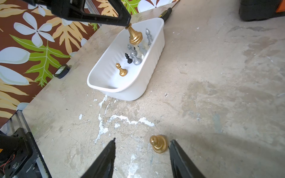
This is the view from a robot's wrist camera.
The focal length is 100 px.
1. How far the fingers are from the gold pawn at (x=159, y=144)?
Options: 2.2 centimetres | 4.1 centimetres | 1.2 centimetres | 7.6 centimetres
7.6 centimetres
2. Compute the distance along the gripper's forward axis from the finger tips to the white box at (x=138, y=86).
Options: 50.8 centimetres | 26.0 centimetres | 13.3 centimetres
13.3 centimetres
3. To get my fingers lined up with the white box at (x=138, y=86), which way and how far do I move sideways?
0.8 centimetres left
